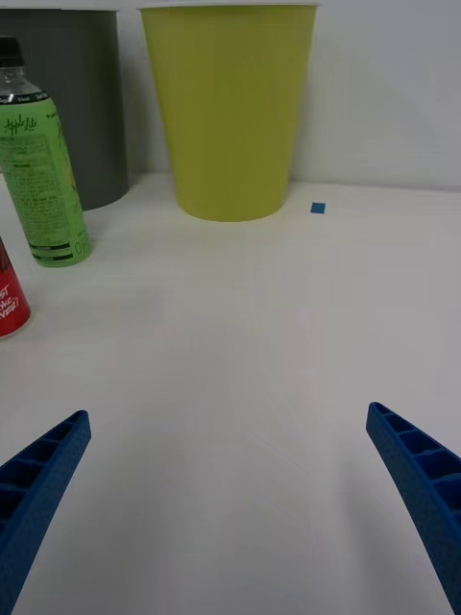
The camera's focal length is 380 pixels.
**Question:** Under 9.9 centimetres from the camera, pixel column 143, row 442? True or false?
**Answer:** false

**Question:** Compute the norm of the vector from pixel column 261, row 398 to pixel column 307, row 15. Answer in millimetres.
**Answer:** 388 millimetres

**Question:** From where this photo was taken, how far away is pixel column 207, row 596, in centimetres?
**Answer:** 18.0 centimetres

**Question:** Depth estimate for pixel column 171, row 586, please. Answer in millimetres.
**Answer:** 183 millimetres

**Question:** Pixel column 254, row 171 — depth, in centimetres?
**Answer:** 46.3 centimetres

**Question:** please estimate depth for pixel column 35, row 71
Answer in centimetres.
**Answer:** 41.1 centimetres

